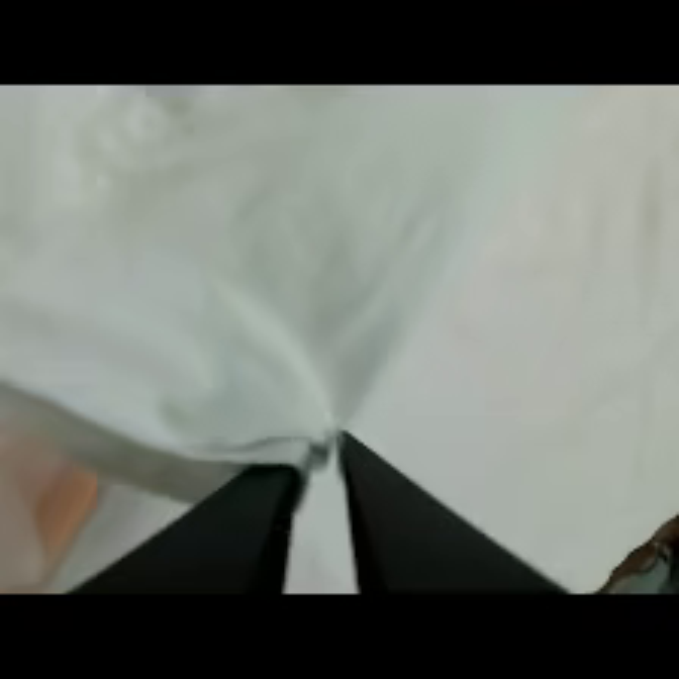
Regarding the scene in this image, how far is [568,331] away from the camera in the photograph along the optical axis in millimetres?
300

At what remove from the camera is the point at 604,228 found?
11.22 inches
